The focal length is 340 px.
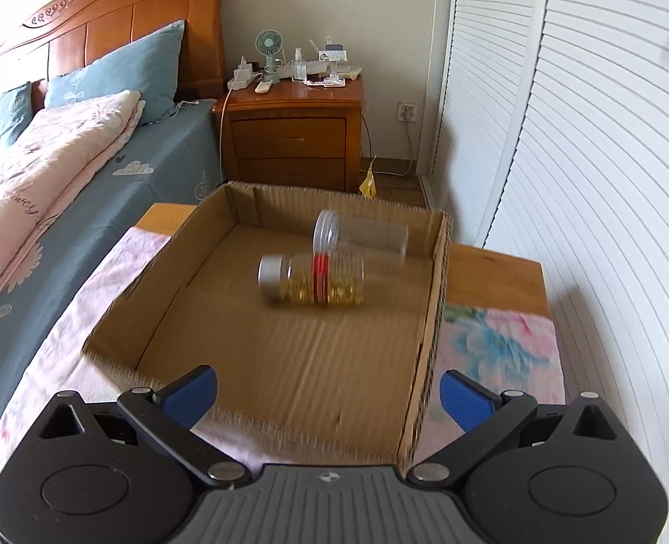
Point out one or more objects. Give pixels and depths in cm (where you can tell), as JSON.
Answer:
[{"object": "capsule bottle", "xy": [310, 279], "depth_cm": 29.7}, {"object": "bed", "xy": [62, 166], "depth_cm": 64.9}, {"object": "wooden nightstand", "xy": [296, 134], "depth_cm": 105.2}, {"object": "empty clear jar", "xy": [359, 237]}, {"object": "cardboard box", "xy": [427, 325], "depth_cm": 25.1}]

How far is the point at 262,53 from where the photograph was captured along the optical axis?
1040mm

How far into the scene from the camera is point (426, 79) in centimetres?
123.7

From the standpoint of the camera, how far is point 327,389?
263 mm

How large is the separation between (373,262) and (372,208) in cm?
5.9

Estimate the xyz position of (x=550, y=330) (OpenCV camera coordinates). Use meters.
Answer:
(0.232, 0.060, 0.316)

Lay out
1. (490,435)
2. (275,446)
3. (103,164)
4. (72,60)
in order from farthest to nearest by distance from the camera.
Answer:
(72,60), (103,164), (275,446), (490,435)

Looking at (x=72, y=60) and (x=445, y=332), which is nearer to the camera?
(x=445, y=332)

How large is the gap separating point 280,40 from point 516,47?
0.799 m

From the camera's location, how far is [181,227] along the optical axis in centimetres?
32.4

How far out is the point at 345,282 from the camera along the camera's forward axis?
0.296 m

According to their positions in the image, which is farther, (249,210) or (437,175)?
(437,175)

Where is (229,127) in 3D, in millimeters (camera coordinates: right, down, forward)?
(-339, -474, 1029)

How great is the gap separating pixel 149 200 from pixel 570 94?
0.879m

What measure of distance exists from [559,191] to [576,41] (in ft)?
0.818

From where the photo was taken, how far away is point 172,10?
900 mm

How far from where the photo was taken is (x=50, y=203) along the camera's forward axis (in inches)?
24.46

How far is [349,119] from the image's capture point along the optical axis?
100.6 cm
